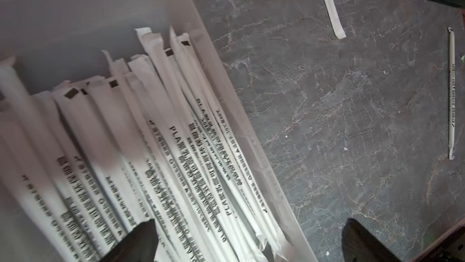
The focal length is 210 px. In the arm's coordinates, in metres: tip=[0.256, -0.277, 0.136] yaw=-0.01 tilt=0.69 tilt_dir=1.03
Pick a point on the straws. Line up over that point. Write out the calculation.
Straws: at (178, 169)
Going straight down, the gripper lands at: (201, 181)
Gap right in the image ≈ -0.022 m
Gap up in the image ≈ 0.011 m
Image right, in the arm's axes = (cos(yaw), sin(yaw)) = (cos(-0.01), sin(-0.01)) = (1.000, -0.010)
Image up, in the arm's axes = (-sin(yaw), cos(yaw)) = (0.010, 1.000)
Move = gap right · image right + gap up · image up = -0.022 · (1.000, -0.010) + 0.011 · (0.010, 1.000) = (-0.022, 0.011) m
Goal = tip + move = (0.256, -0.277) + (-0.022, 0.011) = (0.234, -0.266) m
Distance to move = √((-0.022)² + 0.011²) = 0.025 m
Lined up before the move (within 0.02 m)? 0.025 ≥ 0.02, so no
